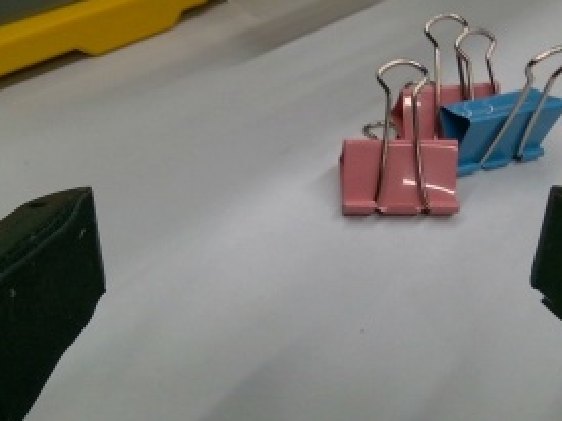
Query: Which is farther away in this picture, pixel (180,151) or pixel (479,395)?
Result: pixel (180,151)
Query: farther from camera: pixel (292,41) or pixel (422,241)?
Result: pixel (292,41)
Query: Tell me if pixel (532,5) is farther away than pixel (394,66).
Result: yes
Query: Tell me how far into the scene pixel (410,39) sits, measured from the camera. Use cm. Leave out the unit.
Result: 24.8
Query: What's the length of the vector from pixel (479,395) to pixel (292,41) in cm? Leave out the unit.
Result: 19.9
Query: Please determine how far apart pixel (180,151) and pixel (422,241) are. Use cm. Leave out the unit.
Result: 10.5
